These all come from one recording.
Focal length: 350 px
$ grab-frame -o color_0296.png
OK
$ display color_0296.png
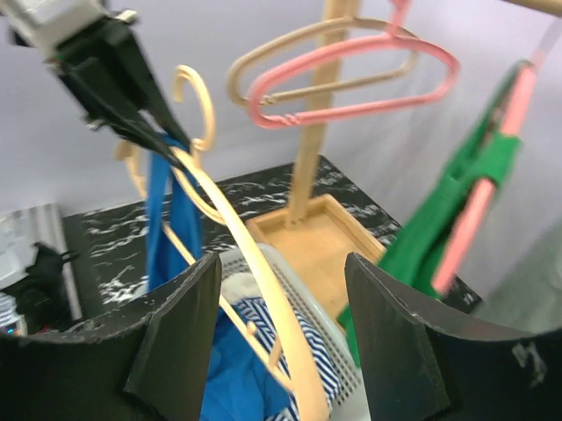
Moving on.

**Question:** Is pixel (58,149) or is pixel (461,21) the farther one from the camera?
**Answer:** pixel (58,149)

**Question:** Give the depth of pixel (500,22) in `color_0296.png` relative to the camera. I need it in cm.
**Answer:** 56.6

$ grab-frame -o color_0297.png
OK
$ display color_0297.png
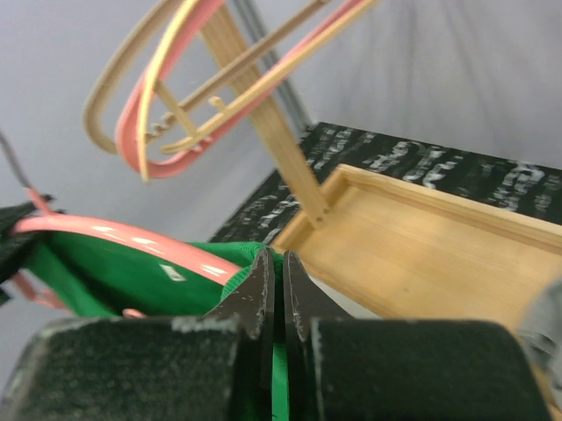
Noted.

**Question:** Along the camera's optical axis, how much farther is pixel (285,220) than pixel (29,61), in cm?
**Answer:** 19.7

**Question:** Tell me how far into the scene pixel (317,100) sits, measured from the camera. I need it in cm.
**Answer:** 86.3

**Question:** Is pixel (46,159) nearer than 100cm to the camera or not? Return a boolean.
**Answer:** True

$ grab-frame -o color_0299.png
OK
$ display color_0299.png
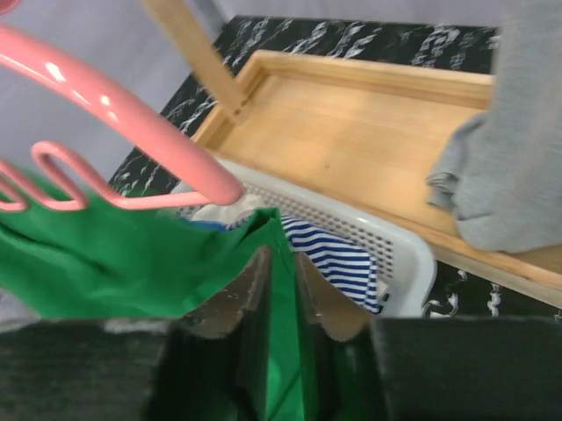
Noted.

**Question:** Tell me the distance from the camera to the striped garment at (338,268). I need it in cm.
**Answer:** 36.3

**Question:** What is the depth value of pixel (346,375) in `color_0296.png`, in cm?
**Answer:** 51.8

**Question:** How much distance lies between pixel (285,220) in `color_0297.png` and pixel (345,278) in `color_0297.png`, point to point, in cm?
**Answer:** 21.5

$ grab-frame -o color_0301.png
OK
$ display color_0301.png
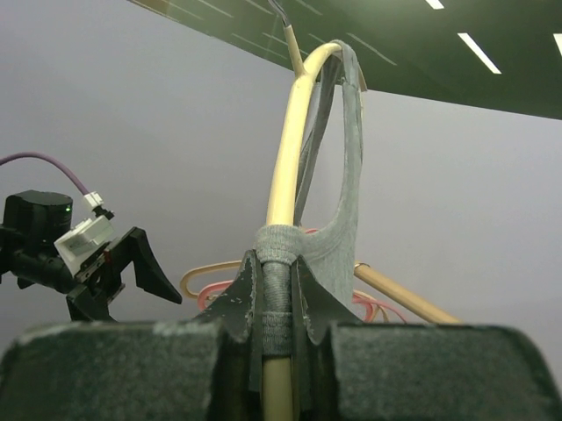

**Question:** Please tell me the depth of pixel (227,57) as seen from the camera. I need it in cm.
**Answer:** 92.7

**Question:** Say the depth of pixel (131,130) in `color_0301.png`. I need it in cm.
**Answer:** 83.9

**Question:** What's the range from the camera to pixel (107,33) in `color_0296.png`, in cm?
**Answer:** 25.5

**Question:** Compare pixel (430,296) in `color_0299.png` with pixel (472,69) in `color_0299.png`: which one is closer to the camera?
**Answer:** pixel (430,296) in `color_0299.png`

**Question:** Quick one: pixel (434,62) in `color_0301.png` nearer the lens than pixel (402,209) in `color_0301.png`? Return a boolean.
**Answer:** False

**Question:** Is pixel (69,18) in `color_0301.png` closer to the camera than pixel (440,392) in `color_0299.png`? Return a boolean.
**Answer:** False

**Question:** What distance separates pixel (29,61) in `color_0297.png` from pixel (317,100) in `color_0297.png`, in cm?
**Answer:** 58.8

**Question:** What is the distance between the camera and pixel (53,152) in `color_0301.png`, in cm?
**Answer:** 75.4

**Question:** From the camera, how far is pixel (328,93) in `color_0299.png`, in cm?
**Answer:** 58.5

